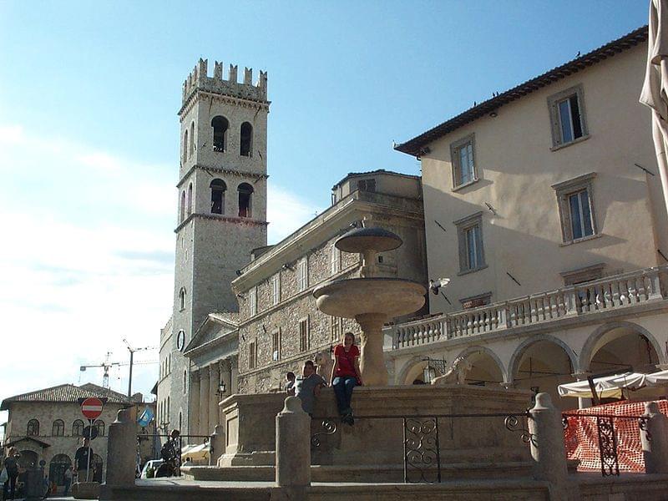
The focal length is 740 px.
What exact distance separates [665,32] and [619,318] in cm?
1394

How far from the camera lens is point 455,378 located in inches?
789

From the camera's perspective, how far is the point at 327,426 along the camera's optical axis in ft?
32.8

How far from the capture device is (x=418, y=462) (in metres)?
10.5

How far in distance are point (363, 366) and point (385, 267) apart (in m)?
19.2

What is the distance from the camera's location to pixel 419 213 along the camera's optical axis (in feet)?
114

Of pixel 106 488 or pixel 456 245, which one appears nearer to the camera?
pixel 106 488

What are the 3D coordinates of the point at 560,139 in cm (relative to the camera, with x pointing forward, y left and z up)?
(2714, -832, 406)

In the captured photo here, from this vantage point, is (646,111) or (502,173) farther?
(502,173)

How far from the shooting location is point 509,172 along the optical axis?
28828 millimetres

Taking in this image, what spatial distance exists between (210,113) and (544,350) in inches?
1791

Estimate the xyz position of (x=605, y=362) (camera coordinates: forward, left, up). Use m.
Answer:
(25.31, -9.30, -3.84)

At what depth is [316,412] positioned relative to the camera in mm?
11438

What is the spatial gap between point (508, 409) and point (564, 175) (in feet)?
53.1

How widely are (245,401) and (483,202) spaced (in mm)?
19605

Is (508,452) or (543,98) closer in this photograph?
(508,452)

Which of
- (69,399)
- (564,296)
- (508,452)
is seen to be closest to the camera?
(508,452)

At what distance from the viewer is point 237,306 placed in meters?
62.9

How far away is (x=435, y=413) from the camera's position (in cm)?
1136

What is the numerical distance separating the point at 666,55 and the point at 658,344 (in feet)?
44.5

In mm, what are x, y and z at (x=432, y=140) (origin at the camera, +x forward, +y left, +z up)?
(33125, -4393, 4916)

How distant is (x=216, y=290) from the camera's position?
62.0 m

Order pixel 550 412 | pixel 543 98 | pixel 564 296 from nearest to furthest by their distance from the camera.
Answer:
pixel 550 412 → pixel 564 296 → pixel 543 98
